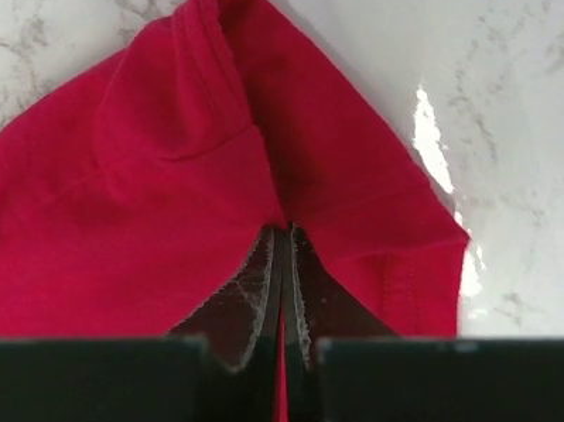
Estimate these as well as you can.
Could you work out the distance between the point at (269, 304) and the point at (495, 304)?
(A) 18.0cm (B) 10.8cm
B

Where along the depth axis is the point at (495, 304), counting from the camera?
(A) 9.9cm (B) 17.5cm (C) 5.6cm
B

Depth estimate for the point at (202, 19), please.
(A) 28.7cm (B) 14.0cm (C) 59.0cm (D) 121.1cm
B

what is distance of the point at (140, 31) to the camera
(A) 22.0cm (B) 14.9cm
B

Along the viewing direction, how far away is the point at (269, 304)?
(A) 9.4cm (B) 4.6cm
A

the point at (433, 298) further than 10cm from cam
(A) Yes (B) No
A

